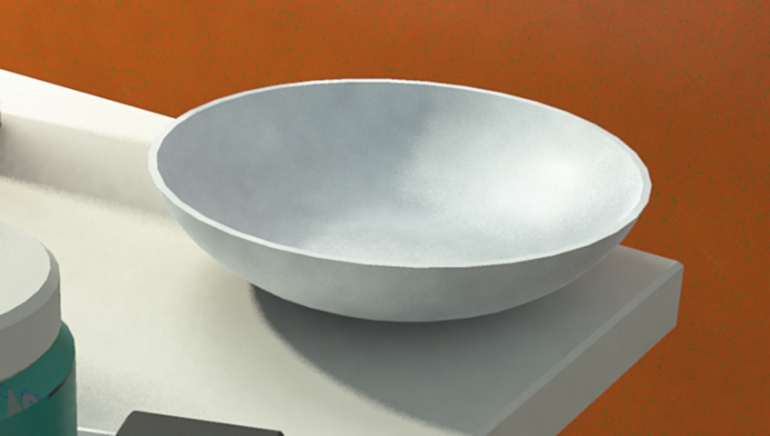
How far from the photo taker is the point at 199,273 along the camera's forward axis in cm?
63.5

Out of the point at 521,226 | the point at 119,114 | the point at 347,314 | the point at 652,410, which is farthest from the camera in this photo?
the point at 652,410

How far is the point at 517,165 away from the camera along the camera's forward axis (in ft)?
2.269

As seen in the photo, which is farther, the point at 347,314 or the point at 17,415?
the point at 347,314

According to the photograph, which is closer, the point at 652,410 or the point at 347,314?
the point at 347,314

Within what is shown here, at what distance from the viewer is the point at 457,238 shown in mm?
667

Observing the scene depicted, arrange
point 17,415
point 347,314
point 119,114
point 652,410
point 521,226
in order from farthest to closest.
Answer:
1. point 652,410
2. point 119,114
3. point 521,226
4. point 347,314
5. point 17,415

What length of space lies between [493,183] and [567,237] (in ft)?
0.176

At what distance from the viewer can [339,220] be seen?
676 mm

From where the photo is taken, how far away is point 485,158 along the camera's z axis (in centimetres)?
69.9

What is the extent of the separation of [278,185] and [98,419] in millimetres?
172

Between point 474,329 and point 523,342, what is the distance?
0.019 m

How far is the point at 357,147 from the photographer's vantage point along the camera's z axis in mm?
705

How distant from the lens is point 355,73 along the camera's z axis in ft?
3.006

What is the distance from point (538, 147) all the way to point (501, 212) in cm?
3.2

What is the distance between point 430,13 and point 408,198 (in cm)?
20.9

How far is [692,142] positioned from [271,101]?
0.232m

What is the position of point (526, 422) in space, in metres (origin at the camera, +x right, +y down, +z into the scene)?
(0.047, 0.068, 0.569)

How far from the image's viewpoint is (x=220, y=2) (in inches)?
37.39

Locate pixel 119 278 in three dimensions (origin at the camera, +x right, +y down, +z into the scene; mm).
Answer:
(-97, 22, 628)

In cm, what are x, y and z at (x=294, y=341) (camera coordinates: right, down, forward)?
(-3.1, 4.2, 59.0)

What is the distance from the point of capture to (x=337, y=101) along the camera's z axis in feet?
2.321

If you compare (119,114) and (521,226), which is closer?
(521,226)
